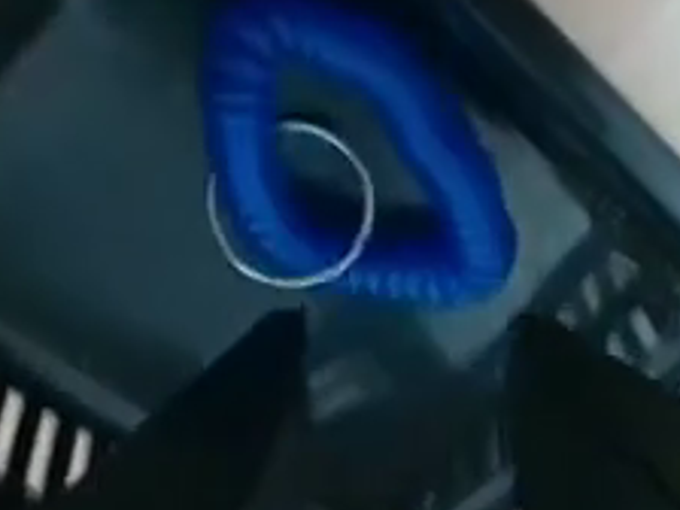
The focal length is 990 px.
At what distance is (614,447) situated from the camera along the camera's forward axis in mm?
78

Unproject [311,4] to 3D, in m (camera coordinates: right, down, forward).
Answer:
(-0.004, -0.032, 0.123)

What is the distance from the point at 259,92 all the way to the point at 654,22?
0.062 metres

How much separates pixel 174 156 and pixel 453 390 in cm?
6.7

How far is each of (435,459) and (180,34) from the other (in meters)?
0.094

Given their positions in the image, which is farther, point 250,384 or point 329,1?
point 329,1

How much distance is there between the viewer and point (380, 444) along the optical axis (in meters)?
0.180

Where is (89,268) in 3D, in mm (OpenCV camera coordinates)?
(-39, 2, 151)

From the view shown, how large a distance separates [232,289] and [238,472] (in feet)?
0.288

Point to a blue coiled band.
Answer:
(347, 174)

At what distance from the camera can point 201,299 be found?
6.20 inches

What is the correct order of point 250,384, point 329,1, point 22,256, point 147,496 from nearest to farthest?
point 147,496, point 250,384, point 329,1, point 22,256

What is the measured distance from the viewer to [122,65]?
0.132m

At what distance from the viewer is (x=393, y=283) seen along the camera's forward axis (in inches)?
5.61

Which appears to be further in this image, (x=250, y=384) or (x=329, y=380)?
(x=329, y=380)

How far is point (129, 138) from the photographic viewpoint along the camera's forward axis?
13.9 centimetres

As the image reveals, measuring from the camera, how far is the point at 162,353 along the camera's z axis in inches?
6.41

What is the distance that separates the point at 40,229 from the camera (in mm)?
146
